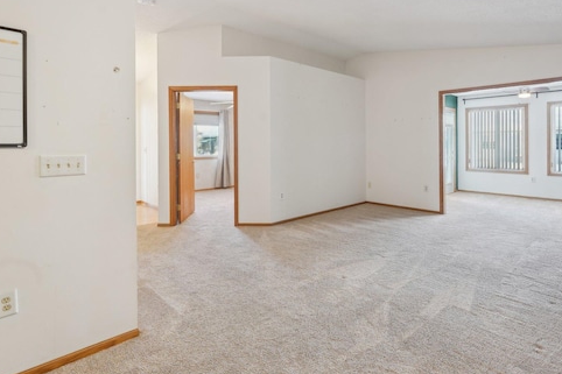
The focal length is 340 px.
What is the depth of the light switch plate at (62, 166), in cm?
183.1
